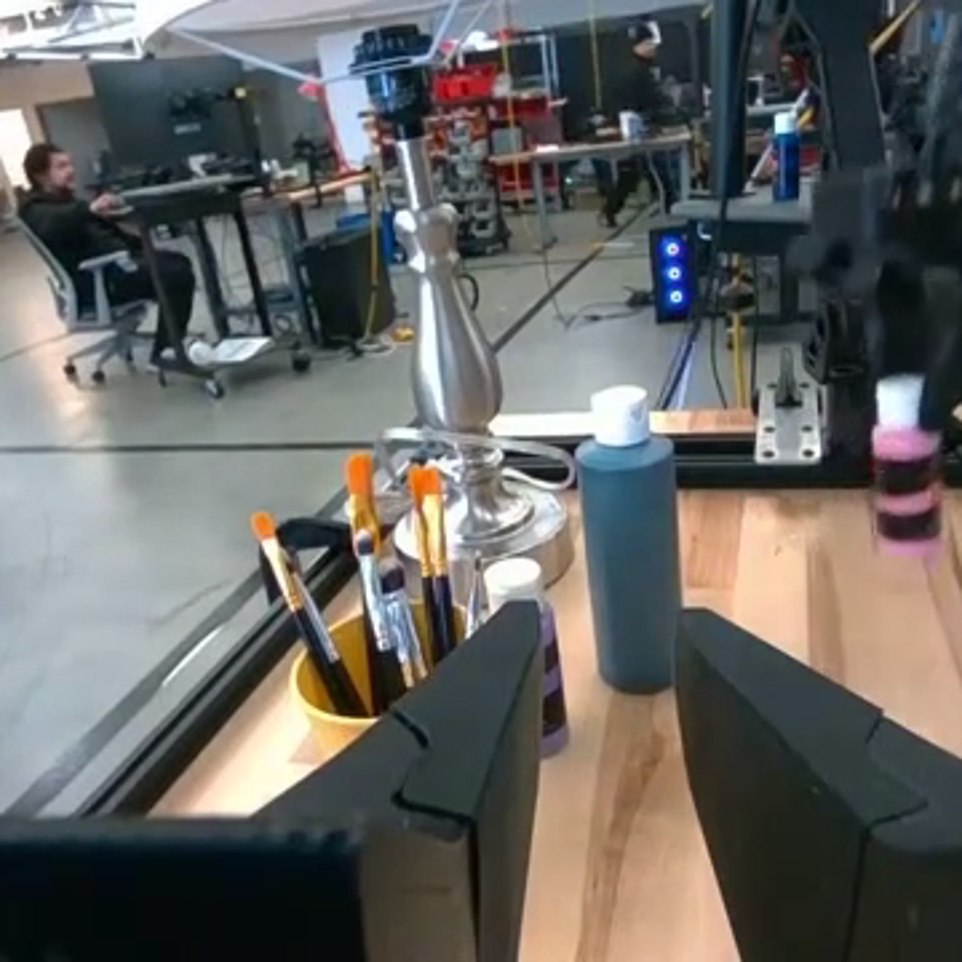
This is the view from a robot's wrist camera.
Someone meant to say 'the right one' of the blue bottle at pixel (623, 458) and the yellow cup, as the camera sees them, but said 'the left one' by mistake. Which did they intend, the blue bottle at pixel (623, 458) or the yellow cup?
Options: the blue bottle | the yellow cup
the blue bottle
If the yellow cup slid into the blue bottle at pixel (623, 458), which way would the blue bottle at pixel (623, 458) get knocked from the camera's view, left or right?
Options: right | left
right
